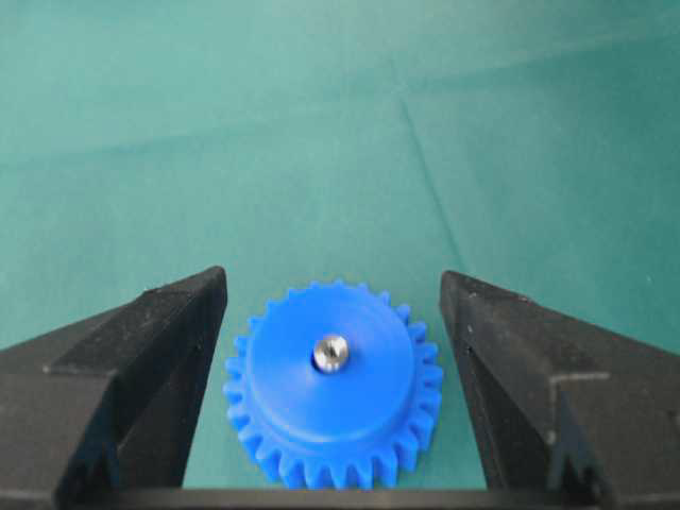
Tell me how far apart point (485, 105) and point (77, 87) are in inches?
8.47

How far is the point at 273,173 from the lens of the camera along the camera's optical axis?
1.095ft

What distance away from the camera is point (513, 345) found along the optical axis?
0.115 metres

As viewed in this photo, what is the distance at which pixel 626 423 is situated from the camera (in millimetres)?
83

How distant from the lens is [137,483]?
0.114 meters

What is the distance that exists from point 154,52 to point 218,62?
37mm

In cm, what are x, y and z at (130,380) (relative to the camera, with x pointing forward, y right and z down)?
(10.1, -3.0, 1.7)

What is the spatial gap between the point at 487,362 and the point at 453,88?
255mm

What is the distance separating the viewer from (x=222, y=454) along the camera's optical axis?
10.49 inches

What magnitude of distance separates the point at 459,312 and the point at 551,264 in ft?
0.551

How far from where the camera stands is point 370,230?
1.034ft

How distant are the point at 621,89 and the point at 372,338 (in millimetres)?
208

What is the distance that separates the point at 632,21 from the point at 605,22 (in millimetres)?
15

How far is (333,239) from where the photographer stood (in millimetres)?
313

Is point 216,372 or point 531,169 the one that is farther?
point 531,169

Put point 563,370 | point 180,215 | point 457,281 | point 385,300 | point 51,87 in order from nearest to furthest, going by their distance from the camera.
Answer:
1. point 563,370
2. point 457,281
3. point 385,300
4. point 180,215
5. point 51,87

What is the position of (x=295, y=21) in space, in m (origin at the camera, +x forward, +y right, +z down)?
(0.388, -0.023, -0.137)

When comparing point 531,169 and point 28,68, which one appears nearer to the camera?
point 531,169

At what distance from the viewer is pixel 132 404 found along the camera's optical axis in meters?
0.107

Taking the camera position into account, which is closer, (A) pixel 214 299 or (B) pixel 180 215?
(A) pixel 214 299

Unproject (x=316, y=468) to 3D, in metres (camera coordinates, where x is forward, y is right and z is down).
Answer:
(0.236, -0.007, 0.069)

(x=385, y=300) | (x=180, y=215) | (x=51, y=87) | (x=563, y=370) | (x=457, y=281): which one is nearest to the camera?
(x=563, y=370)

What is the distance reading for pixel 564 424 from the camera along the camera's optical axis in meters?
0.097
